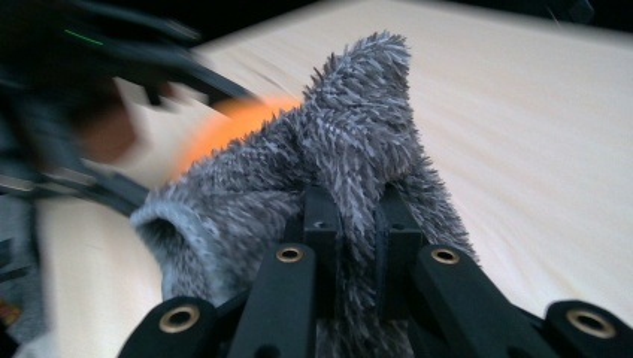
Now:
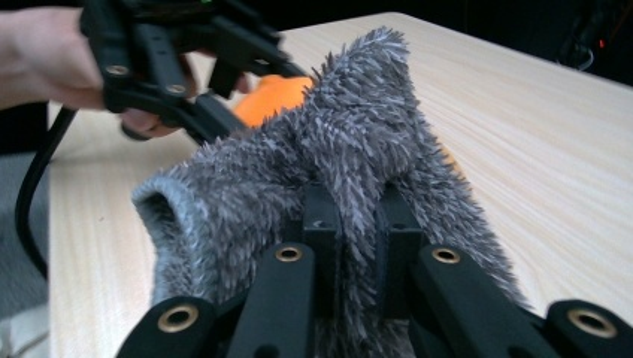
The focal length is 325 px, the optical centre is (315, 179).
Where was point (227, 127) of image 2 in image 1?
moved
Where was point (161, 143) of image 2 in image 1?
[150, 166]
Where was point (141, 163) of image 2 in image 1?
hidden
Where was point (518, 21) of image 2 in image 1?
out of view
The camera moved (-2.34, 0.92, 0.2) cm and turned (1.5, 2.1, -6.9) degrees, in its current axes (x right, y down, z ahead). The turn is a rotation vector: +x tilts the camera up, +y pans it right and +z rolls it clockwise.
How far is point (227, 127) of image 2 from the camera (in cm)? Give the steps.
Same point in image 1: it moved, so can't triangulate
Depth by eye ≈ 14.3 cm
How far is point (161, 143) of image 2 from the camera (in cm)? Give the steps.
Same point in image 1: (150, 166)
Lens distortion: small
Corrected for the turn = (150, 166) rotated by (-1.5, -2.1, 6.9) degrees = (137, 154)
Disparity in x = 137 - 161 = -24 px
Pixels from centre = 137 - 315 = -178 px
Depth = (focal length × move right - pixels from centre × move ahead) / disparity = (325 × (-2.34) - (-178) × 0.2) / (-24) = (-760.5 - (-35.6)) / (-24) = -724.9 / (-24) = 30.2 cm
